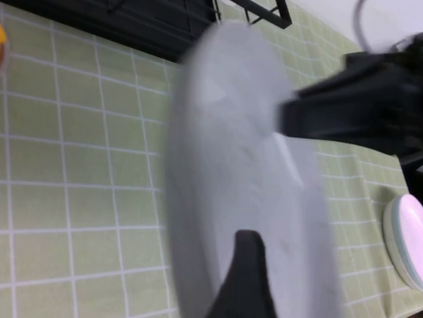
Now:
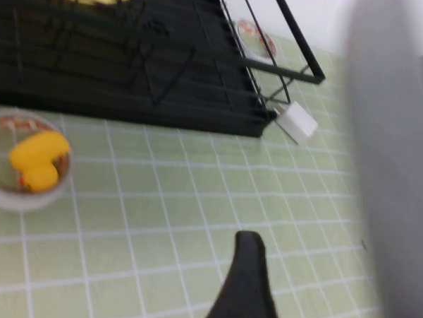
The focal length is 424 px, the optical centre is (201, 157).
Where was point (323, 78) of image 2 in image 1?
[290, 23]
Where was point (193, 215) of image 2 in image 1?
[135, 139]
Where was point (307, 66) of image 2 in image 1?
[276, 8]
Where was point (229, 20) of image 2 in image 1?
out of view
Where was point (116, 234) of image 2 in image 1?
[49, 143]
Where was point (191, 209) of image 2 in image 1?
[133, 132]
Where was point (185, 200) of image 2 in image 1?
[128, 122]
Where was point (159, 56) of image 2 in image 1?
out of view
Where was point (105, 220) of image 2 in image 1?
[38, 126]
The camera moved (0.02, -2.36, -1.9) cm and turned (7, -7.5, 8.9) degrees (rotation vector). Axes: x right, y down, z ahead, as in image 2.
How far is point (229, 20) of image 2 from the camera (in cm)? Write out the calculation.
Match in image 1: out of view, so can't triangulate
Estimated depth ≈ 75.0 cm
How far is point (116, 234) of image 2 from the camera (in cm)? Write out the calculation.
Match in image 1: (49, 143)
Lens distortion: small
Corrected for the turn = (49, 143) rotated by (-7, 7.5, -8.9) degrees = (112, 213)
Shift in y = 213 - 234 = -21 px
Pixels from centre = 213 - 157 = 56 px
Depth = (focal length * move down - pixels from centre * move ahead) / shift = (424 * (-2.36) - 56 * (-1.9)) / (-21) = (-1000.64 - (-106.4)) / (-21) = -894.24 / (-21) = 42.6 cm
